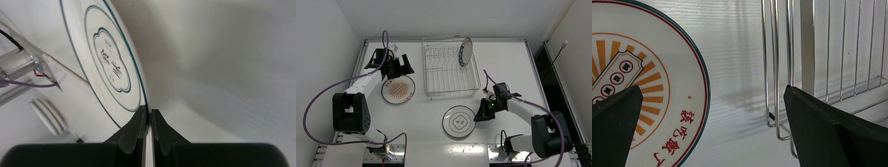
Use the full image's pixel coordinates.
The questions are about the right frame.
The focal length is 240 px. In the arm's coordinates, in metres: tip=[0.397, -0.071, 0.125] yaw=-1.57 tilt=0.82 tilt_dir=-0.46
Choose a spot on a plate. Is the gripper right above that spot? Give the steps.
Plate: pixel (597, 66)
Going straight down, the gripper lands at: (670, 64)
Error right in the picture ≈ -0.066 m
Error up in the picture ≈ 0.003 m
Picture right, in the arm's axes = (cos(yaw), sin(yaw)) = (cos(-1.57), sin(-1.57)) = (0.001, -1.000)
Picture up, in the arm's axes = (-sin(yaw), cos(yaw)) = (1.000, 0.001)
Move = error right * picture right + error up * picture up = -0.066 * (0.001, -1.000) + 0.003 * (1.000, 0.001) = (0.003, 0.066) m
New position = tip + move = (0.397, -0.071) + (0.003, 0.066) = (0.400, -0.005) m
Length of the move = sqrt(0.003^2 + 0.066^2) = 0.066 m
Lined up (within 0.02 m)? 0.066 >= 0.02, so no
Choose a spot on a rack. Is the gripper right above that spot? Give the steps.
Rack: pixel (806, 4)
Going straight down, the gripper lands at: (670, 64)
Error right in the picture ≈ 0.085 m
Error up in the picture ≈ 0.054 m
Picture right, in the arm's axes = (cos(yaw), sin(yaw)) = (cos(-1.57), sin(-1.57)) = (0.001, -1.000)
Picture up, in the arm's axes = (-sin(yaw), cos(yaw)) = (1.000, 0.001)
Move = error right * picture right + error up * picture up = 0.085 * (0.001, -1.000) + 0.054 * (1.000, 0.001) = (0.054, -0.085) m
New position = tip + move = (0.397, -0.071) + (0.054, -0.085) = (0.451, -0.156) m
Length of the move = sqrt(0.054^2 + (-0.085)^2) = 0.101 m
Lined up (within 0.02 m)? 0.101 >= 0.02, so no
